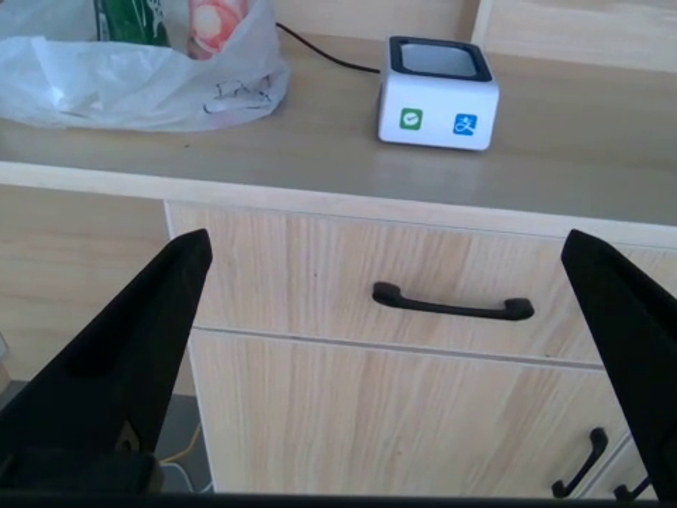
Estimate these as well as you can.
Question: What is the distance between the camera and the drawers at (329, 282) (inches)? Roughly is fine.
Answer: 14in

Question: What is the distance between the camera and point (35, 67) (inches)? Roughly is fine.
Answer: 11in

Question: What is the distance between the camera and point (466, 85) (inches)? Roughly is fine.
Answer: 14in

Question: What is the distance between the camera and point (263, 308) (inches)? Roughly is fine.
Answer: 15in

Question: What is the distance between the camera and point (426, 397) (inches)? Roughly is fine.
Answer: 18in

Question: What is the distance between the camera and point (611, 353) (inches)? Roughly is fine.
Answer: 4in

